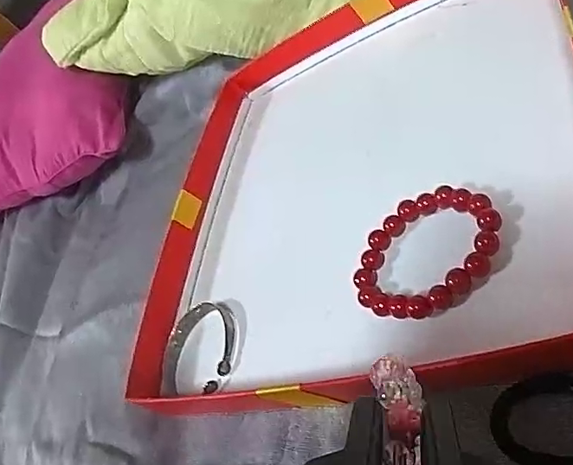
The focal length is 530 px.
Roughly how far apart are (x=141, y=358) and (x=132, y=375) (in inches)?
0.50

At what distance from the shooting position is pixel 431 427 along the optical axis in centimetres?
10.0

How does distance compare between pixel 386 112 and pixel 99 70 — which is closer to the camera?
pixel 386 112

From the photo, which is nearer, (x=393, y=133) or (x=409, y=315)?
(x=409, y=315)

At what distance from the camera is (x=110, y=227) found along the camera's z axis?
55.8cm

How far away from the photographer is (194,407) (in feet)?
0.850

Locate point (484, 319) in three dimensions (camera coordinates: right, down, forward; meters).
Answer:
(0.070, 0.031, 0.178)

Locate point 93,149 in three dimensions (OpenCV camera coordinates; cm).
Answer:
(-21.7, -9.2, 56.1)

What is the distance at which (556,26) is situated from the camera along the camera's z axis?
22.8cm

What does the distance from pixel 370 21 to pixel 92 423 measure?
0.350 meters

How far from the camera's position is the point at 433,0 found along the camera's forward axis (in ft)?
1.040

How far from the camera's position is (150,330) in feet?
1.045

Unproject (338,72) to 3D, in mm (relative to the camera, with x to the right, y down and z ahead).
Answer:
(32, -110, 354)

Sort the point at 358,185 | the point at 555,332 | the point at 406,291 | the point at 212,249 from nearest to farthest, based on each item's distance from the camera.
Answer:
the point at 555,332 < the point at 406,291 < the point at 358,185 < the point at 212,249

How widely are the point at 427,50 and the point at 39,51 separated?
20.69 inches

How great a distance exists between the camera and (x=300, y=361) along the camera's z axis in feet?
0.778

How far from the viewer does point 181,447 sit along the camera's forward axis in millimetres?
273

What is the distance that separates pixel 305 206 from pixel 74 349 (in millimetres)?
288

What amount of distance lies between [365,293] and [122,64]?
1.355 feet

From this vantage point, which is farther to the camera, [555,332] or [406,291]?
[406,291]

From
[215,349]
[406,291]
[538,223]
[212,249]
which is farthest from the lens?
[212,249]

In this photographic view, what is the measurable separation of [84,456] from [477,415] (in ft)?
0.982

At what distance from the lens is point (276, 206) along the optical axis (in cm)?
31.8
